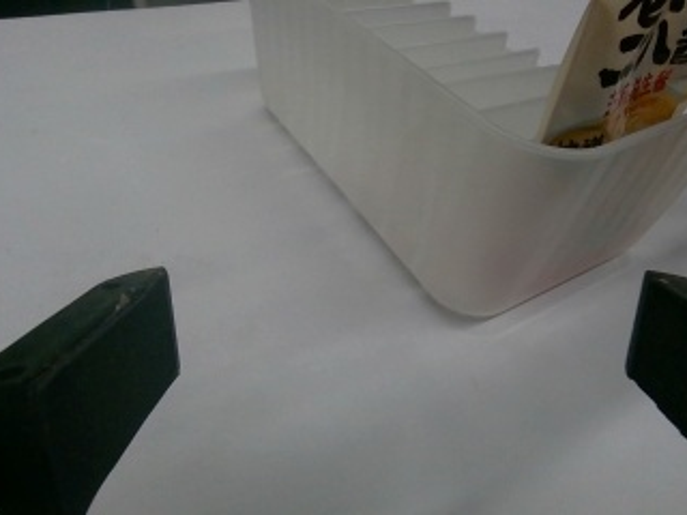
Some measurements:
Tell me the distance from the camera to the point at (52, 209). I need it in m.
about 0.235 m
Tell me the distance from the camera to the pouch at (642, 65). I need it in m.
about 0.158 m
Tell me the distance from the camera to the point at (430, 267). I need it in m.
about 0.199 m
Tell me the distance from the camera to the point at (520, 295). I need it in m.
about 0.191 m
